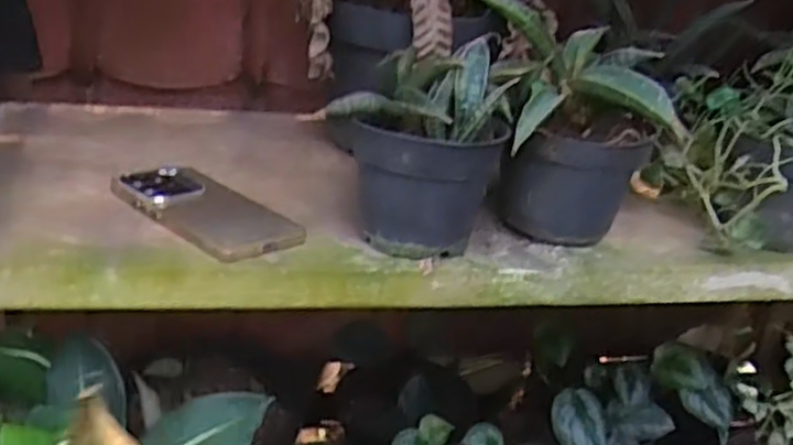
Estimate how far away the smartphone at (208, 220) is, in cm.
64.4
